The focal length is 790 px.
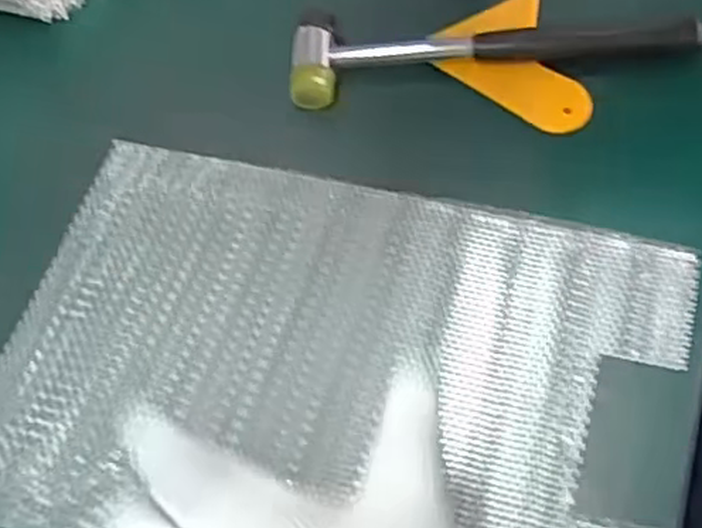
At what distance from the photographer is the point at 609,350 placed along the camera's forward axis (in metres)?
0.37

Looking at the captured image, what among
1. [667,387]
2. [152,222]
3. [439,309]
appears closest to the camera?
[667,387]

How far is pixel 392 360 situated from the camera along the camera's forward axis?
1.285 feet

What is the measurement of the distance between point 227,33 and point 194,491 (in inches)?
13.62

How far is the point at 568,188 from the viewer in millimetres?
462

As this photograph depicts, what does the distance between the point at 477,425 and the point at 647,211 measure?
0.17 metres

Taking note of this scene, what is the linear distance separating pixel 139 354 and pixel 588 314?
0.22 metres

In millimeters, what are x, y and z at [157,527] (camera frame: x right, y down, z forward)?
(-57, 81, 274)

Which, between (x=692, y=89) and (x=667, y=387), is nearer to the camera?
(x=667, y=387)

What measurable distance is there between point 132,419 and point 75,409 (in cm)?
3.1

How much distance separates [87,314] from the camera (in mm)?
440

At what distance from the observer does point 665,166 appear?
0.43 meters

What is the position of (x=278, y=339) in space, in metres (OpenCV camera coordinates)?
(-0.032, 0.035, 0.408)

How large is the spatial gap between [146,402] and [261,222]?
0.337ft

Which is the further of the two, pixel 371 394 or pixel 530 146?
pixel 530 146

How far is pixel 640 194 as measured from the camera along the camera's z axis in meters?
0.45

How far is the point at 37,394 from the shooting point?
0.43m

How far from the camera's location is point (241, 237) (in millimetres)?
437

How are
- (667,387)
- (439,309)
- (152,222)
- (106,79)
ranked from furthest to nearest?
(106,79) → (152,222) → (439,309) → (667,387)

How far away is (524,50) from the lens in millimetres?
438

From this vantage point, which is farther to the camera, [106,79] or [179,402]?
[106,79]

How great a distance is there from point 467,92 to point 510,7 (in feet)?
0.20

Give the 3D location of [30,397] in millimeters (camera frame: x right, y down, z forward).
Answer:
(-149, 61, 427)
